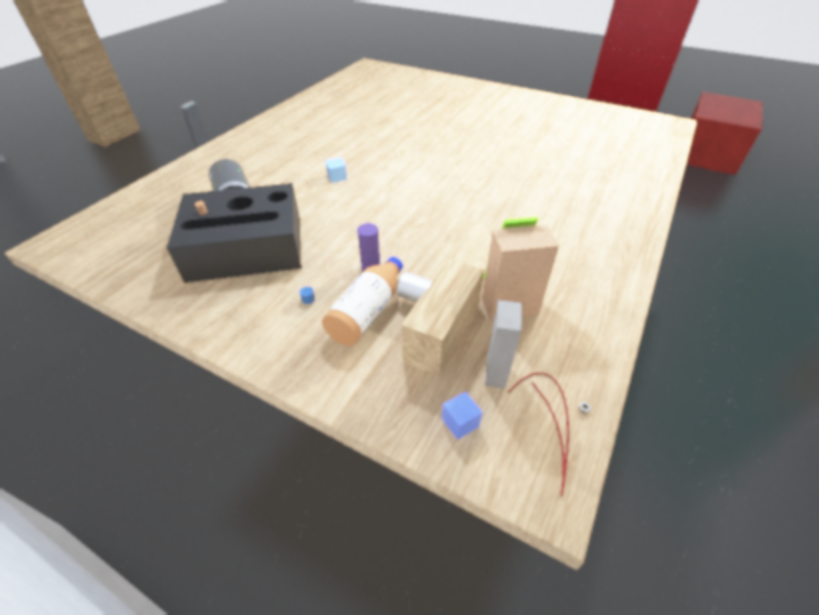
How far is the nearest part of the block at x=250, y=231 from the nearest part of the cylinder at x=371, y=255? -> 105 millimeters
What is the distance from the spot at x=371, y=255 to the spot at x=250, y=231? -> 206 millimeters
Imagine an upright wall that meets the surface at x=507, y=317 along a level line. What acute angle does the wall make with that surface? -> 90 degrees
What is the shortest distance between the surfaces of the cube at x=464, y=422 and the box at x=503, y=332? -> 46 millimeters
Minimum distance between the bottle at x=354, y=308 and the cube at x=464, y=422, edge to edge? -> 165 millimeters
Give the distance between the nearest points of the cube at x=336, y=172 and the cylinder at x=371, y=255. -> 286 millimeters
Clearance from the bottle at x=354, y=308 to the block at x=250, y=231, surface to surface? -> 129 millimeters
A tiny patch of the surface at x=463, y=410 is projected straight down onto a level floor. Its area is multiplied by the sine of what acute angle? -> 89 degrees
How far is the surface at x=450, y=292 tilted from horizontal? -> 0 degrees
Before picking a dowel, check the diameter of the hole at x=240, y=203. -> 48 millimeters
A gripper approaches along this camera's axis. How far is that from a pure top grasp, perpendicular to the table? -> 44 degrees
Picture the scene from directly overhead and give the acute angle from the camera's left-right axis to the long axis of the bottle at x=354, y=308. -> 62 degrees
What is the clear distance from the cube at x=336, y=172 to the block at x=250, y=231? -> 138 millimeters
